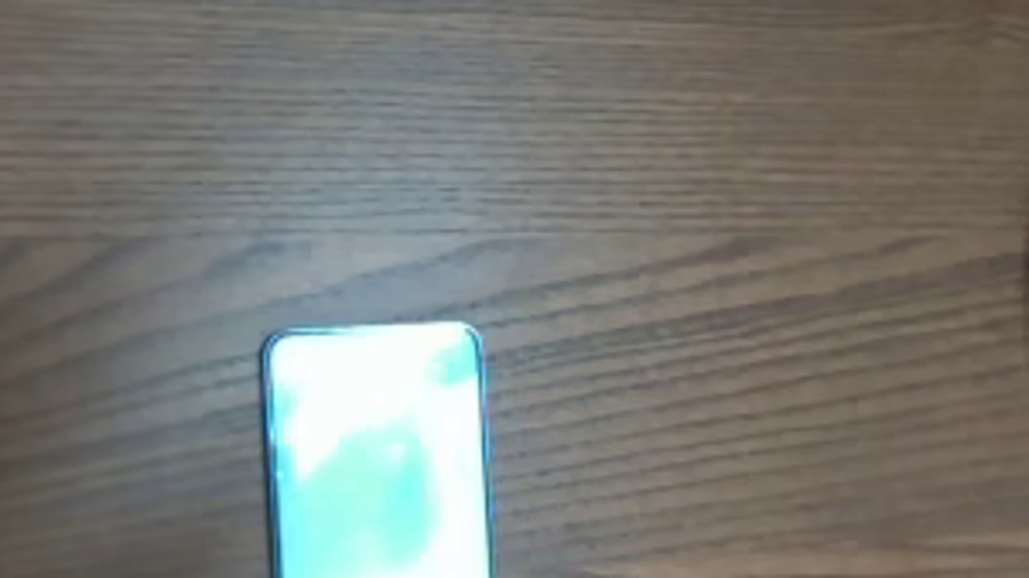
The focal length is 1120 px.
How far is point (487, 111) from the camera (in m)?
0.40
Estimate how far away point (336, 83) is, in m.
0.39
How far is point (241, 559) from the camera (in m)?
0.38
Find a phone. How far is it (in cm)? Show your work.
Location: (377, 412)
Endpoints: (276, 566), (491, 554)
Size in the image = sqrt((491 - 276)^2 + (566 - 554)^2) = 215 px
Real size ≈ 7.4 cm
Distance from the camera = focal length * real size / size in the image = 1120 * 7.4 / 215 = 38.5 cm
